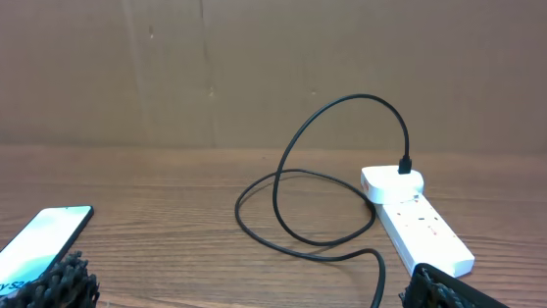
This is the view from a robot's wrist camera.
(1) The surface at (470, 52): less than 10 inches from camera?
Solution: No
(2) What's the straight distance from the surface at (466, 281) over to the surface at (367, 295)? No need to be exact.
Solution: 4 inches
(3) Distance of the surface at (367, 295) from the lens? No need to be exact.
Solution: 12 inches
(4) What depth does the camera see the surface at (301, 177) at? No need to be exact.
Solution: 21 inches
(5) Say how far the surface at (304, 63) is from the surface at (470, 52). No need to be exact.
Solution: 11 inches
(6) Report the depth value at the surface at (94, 262). No need to be exact.
Solution: 14 inches
(7) Tell me if the surface at (304, 63) is nearer to the camera than 40 inches.
Solution: Yes
(8) Which sits closer to the camera, the surface at (102, 231) or the surface at (466, 281), in this frame?
Solution: The surface at (466, 281)
